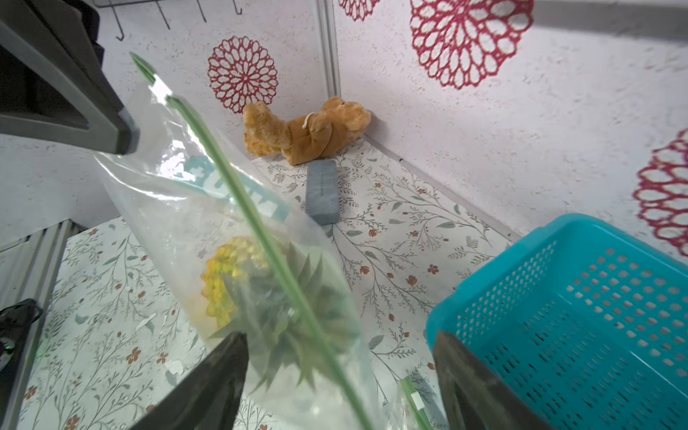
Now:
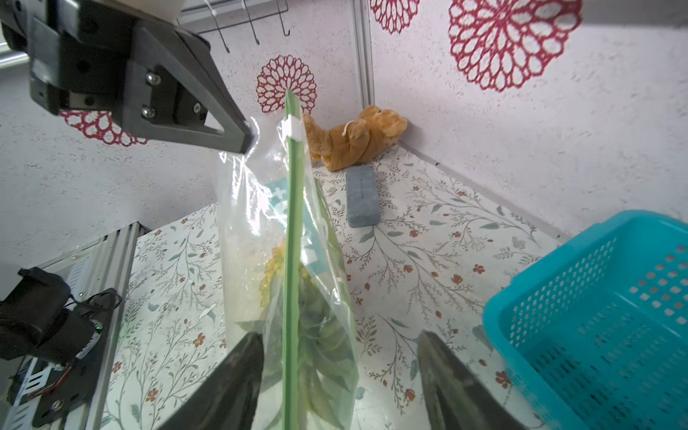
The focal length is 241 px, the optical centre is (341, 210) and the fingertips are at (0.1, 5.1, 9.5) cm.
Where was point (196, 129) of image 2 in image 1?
[56, 121]
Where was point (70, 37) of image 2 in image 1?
out of view
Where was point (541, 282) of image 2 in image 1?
[492, 282]
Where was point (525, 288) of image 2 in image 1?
[476, 289]
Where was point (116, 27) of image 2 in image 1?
out of view
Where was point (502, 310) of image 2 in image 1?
[454, 312]
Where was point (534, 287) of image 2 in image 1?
[485, 287]
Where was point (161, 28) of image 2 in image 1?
out of view
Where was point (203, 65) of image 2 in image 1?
[59, 37]
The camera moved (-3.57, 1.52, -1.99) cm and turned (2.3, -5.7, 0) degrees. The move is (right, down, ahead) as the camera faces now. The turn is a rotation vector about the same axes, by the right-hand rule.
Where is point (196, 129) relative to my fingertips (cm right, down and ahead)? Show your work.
Match in image 1: (56, 121)
Lens distortion: small
Without the rotation = (56, 121) rotated by (-2.3, 5.7, 0) degrees = (111, 140)
Disparity in x = 111 - 196 = -85 px
Pixels from centre = 111 - 341 = -230 px
Depth = (focal length * move right - pixels from centre * move ahead) / disparity = (241 * (-3.57) - (-230) * (-1.99)) / (-85) = (-860.37 - 457.7) / (-85) = -1318.07 / (-85) = 15.5 cm
Right of the camera ≈ -9.4 cm
Down from the camera ≈ -4.9 cm
Offset = (right, down, depth) - fingertips = (-9.4, -4.9, 15.5) - (0.1, 5.1, 9.5) = (-9.5, -10.0, 6.0) cm
Between the fingers? no
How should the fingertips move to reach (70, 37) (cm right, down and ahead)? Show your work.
Match in image 1: out of view, so can't triangulate
Estimated depth ≈ 12.2 cm
Right of the camera ≈ -13.8 cm
Down from the camera ≈ -8.2 cm
Offset = (right, down, depth) - fingertips = (-13.8, -8.2, 12.2) - (0.1, 5.1, 9.5) = (-13.9, -13.3, 2.7) cm
Between the fingers? no
